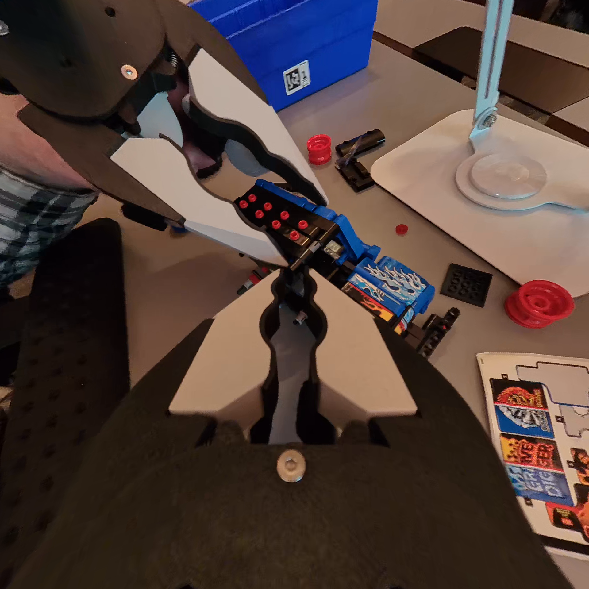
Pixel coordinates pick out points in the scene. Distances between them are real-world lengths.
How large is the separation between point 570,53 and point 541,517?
530mm

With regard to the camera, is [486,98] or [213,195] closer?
[213,195]

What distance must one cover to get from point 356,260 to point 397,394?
0.117 meters

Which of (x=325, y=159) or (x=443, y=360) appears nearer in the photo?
(x=443, y=360)

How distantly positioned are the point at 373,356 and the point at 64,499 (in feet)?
0.782

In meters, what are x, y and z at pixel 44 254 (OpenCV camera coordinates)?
(-0.305, -0.049, 0.302)

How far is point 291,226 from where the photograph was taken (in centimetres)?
15.9

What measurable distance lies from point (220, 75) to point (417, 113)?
1.019ft

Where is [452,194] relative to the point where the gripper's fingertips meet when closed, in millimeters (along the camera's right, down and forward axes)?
(160, -87, 99)

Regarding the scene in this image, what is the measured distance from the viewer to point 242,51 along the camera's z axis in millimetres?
310

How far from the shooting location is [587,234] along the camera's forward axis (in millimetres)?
206

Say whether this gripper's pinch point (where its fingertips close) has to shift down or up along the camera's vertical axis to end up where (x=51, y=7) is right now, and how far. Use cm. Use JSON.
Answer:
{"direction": "up", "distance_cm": 10.2}

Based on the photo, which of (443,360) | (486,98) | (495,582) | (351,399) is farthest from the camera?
(486,98)

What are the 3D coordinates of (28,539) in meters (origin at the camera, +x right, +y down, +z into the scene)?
(-0.176, 0.161, 0.163)

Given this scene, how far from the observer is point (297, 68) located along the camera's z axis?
35.8 centimetres

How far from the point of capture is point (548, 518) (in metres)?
0.138

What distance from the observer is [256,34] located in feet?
0.995

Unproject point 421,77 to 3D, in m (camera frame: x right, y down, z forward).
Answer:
(0.187, -0.320, 0.365)

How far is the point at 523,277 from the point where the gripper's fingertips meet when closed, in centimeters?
19.0

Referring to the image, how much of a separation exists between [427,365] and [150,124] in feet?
0.580

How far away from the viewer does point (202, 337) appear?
0.086 metres

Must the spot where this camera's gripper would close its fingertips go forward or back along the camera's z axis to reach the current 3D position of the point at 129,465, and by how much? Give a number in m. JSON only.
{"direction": "back", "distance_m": 0.100}

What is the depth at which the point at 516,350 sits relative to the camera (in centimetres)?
18.0

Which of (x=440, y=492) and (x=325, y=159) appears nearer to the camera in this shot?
(x=440, y=492)

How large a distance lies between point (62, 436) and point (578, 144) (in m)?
0.544

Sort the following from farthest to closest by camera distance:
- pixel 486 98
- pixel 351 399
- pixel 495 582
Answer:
pixel 486 98 → pixel 351 399 → pixel 495 582

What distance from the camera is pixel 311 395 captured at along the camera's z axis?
0.627 ft
